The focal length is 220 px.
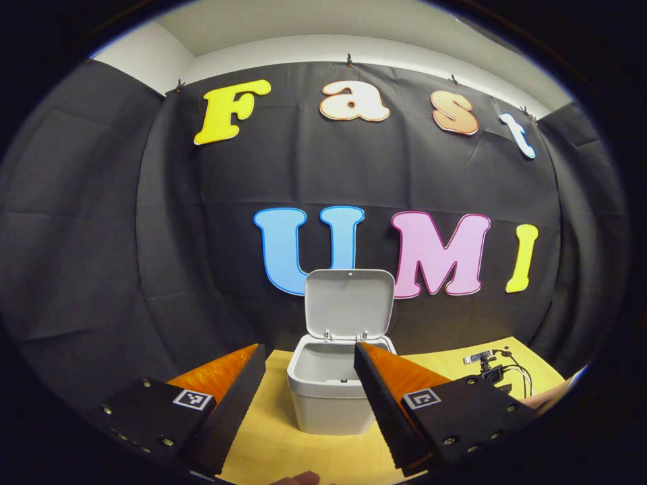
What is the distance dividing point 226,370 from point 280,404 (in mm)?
589

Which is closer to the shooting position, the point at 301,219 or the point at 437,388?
the point at 437,388

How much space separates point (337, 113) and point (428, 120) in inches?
12.61

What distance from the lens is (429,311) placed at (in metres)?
0.649

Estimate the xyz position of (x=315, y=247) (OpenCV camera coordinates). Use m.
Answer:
(-0.023, 0.017, 0.649)

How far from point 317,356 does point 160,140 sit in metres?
0.999

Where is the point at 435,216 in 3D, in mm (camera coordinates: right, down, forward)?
(349, -92, 602)

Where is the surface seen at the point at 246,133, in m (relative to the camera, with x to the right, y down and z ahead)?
(-0.254, -0.427, 0.613)

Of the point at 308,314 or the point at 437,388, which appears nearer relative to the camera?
the point at 437,388

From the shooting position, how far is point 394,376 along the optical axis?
0.290ft

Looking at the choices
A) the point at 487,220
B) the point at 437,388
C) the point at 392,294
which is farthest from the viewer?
the point at 487,220

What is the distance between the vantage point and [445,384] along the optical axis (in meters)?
0.065

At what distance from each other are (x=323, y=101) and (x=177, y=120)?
1.921 ft

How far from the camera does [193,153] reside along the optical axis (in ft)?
2.043

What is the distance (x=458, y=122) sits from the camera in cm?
55.6

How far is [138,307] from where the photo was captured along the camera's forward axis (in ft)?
1.736

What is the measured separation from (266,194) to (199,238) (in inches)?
11.87

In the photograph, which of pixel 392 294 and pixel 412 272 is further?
pixel 412 272

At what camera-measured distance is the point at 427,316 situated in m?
0.655

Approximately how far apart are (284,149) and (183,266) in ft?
1.912

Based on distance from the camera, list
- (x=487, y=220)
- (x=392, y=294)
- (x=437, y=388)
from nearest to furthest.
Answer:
(x=437, y=388) → (x=392, y=294) → (x=487, y=220)

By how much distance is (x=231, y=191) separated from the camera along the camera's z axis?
25.21 inches

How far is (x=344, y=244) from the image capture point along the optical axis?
64.2cm
